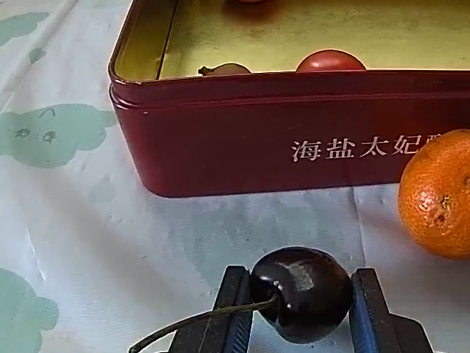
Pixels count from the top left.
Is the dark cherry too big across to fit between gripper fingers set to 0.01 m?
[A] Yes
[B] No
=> A
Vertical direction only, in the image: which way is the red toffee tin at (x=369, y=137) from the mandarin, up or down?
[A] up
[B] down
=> A
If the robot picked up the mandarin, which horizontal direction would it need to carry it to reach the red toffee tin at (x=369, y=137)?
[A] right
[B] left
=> B
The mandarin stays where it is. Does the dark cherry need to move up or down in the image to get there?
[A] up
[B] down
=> A
